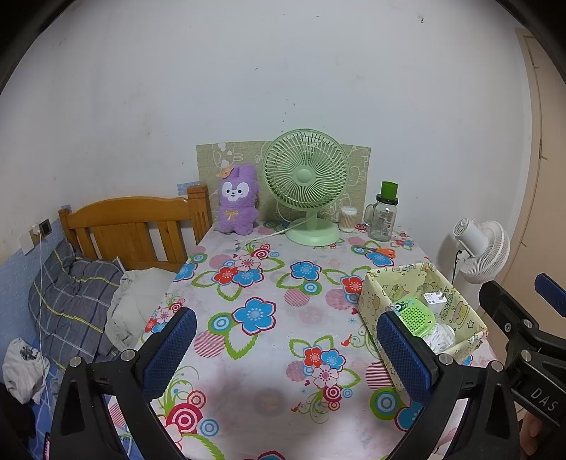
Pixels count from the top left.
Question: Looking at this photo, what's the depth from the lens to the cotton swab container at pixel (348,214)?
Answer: 67.7 centimetres or so.

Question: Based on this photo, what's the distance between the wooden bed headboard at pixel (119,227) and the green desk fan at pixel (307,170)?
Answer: approx 81.6 centimetres

